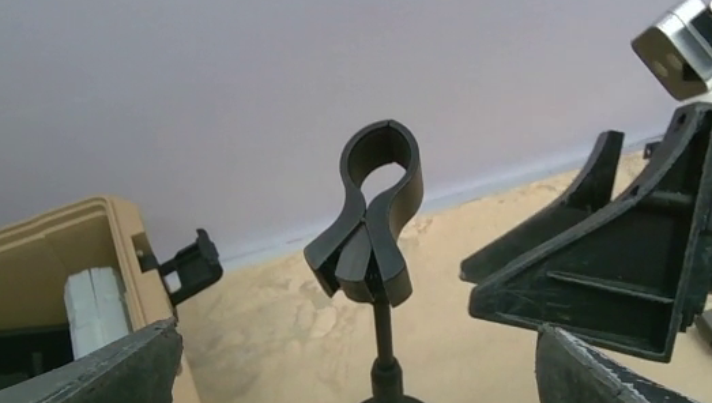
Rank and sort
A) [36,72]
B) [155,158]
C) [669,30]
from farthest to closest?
1. [155,158]
2. [36,72]
3. [669,30]

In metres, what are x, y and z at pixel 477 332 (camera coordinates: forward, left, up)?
(0.616, -0.131, -0.141)

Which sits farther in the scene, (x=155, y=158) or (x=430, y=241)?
(x=430, y=241)

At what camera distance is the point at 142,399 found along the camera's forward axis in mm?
122

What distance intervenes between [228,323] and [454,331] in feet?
0.82

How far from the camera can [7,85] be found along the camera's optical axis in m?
0.53

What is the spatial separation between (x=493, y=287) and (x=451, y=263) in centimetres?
45.8

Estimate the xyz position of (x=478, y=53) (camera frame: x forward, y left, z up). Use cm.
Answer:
(66.8, -14.0, 16.7)

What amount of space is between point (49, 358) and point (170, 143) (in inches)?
9.42

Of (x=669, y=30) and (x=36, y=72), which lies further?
(x=36, y=72)

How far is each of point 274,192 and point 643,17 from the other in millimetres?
498

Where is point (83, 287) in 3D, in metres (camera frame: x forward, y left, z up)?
(0.512, 0.234, -0.075)

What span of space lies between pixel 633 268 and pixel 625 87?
636 mm

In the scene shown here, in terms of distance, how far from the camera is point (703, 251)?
0.21 metres

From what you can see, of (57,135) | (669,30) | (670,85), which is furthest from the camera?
(57,135)

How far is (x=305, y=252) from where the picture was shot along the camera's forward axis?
0.30m

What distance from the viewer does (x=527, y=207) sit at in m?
0.75

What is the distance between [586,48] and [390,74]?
0.26 m

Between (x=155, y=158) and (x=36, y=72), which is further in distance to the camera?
(x=155, y=158)

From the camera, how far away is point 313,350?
61.7 cm

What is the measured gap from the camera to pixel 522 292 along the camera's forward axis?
236mm

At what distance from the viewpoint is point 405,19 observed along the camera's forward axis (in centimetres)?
61.3

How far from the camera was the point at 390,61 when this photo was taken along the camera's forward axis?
63.9cm
